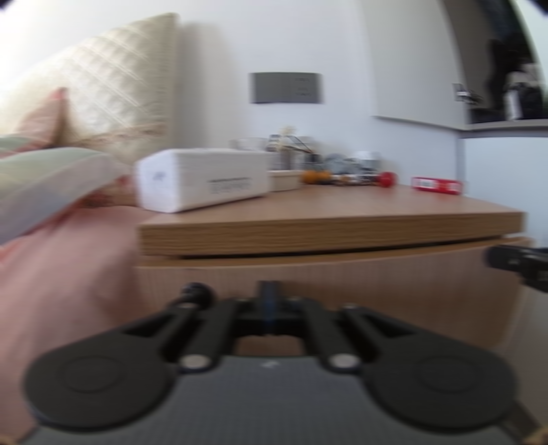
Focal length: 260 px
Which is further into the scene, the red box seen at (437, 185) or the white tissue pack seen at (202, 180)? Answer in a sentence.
I think the red box.

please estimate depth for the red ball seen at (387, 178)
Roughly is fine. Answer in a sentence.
Its depth is about 40 cm.

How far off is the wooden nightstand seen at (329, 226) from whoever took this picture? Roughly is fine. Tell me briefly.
18 cm or so.

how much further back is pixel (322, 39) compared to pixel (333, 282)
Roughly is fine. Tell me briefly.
37 cm, approximately.

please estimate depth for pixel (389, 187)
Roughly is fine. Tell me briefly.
41 cm from the camera.

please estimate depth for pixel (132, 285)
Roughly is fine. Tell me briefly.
Roughly 28 cm from the viewpoint.

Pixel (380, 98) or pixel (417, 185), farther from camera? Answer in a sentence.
The more distant is pixel (380, 98).

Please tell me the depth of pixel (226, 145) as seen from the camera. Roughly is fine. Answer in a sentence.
Its depth is about 59 cm.

